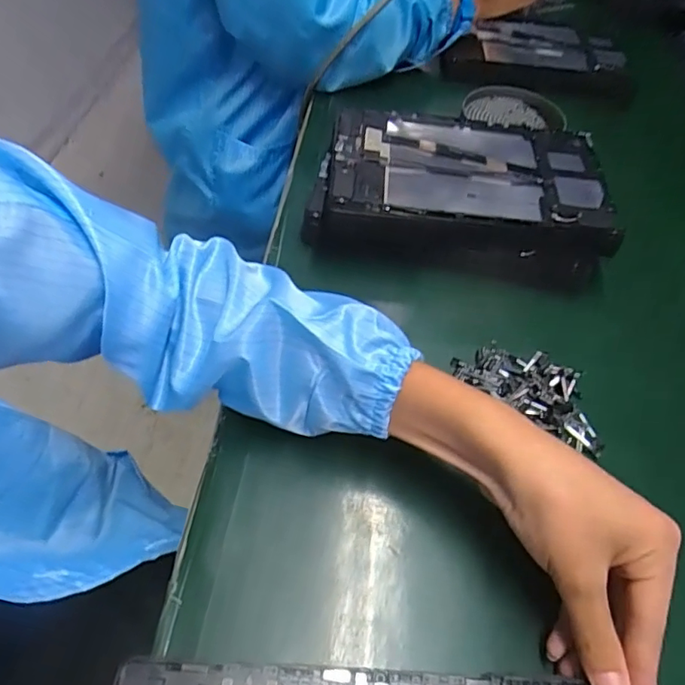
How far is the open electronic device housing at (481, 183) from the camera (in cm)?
48.8
